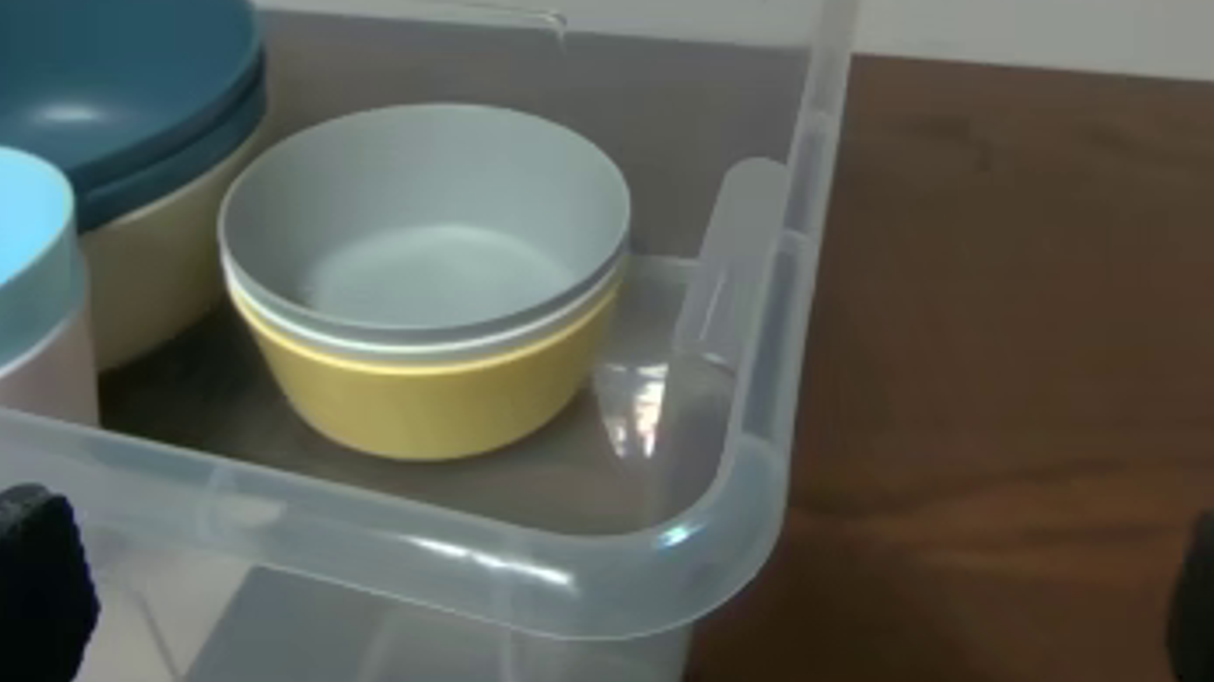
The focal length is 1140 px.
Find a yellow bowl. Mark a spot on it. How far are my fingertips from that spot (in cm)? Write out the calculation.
Where the fingertips would meet: pixel (610, 597), depth ~ 9.5 cm
Yellow bowl: pixel (393, 410), depth ~ 30.6 cm
Ahead = object depth - fingertip depth = 30.6 - 9.5 = 21.1 cm
Right of the fingertips ~ -5.9 cm
Down from the fingertips ~ 2.7 cm
Total distance = sqrt(ahead**2 + right**2 + down**2) = sqrt(21.1**2 + (-5.9)**2 + 2.7**2) = 22.1 cm
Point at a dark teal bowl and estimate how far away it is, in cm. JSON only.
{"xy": [82, 61], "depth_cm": 39.6}
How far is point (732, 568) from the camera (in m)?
0.142
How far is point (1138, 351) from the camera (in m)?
0.390
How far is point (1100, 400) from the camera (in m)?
0.369
